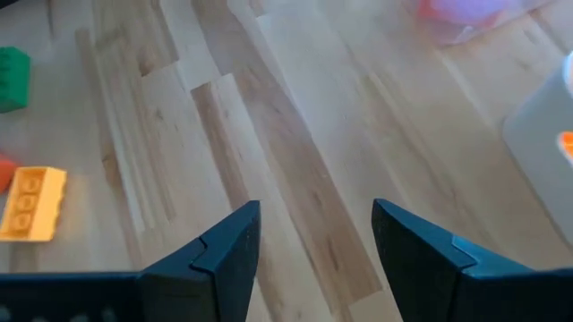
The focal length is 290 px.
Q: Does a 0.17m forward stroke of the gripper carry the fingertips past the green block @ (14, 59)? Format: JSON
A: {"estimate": false}
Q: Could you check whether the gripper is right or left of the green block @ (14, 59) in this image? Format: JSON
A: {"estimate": "right"}
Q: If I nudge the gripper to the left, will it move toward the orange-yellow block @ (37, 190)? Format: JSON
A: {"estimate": true}
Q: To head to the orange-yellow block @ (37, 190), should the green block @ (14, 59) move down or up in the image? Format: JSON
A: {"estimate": "down"}
